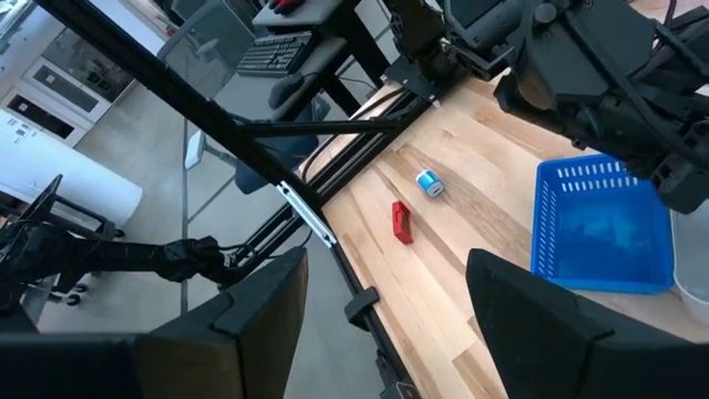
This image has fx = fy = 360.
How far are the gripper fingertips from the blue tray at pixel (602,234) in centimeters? 40.0
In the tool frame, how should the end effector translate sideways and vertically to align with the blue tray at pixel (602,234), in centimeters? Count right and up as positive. 26.9, -12.1
